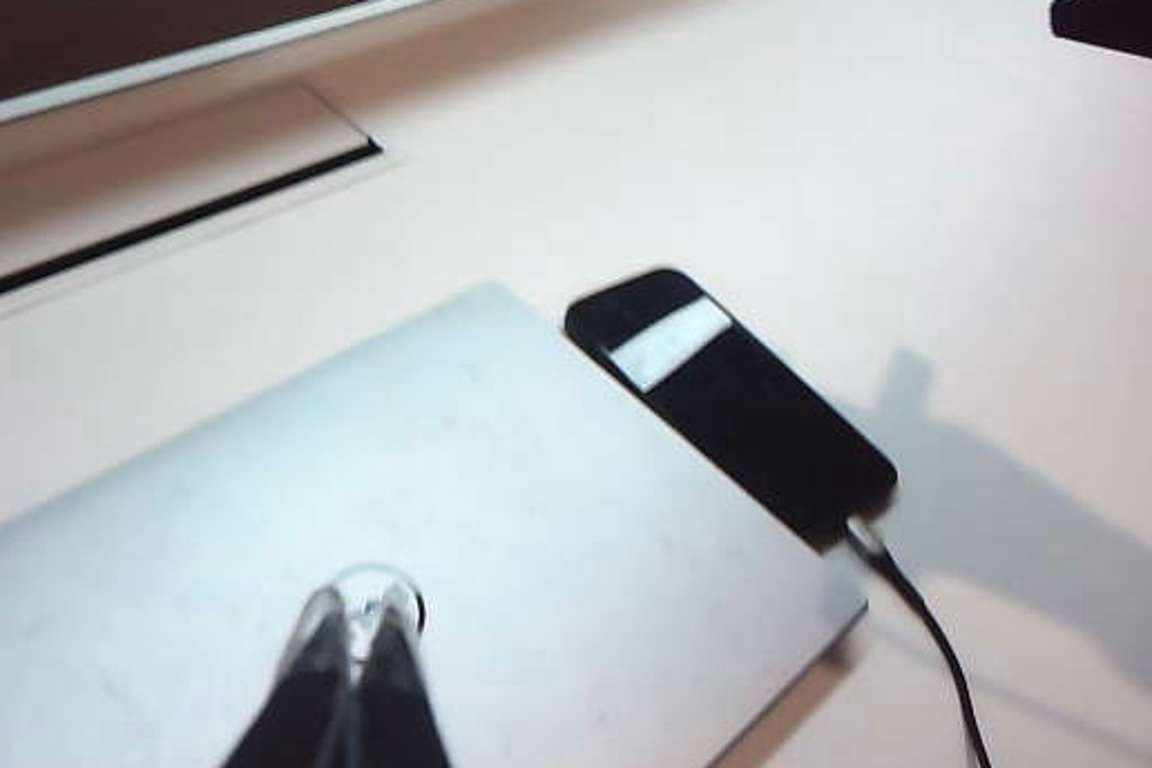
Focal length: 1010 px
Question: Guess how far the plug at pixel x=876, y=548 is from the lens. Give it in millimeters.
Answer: Estimated at 439 mm.

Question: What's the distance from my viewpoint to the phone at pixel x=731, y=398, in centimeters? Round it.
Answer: Around 48 cm.

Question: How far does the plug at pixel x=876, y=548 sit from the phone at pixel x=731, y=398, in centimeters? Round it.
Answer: Approximately 9 cm.

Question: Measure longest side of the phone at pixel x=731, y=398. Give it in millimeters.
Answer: 164 mm, roughly.

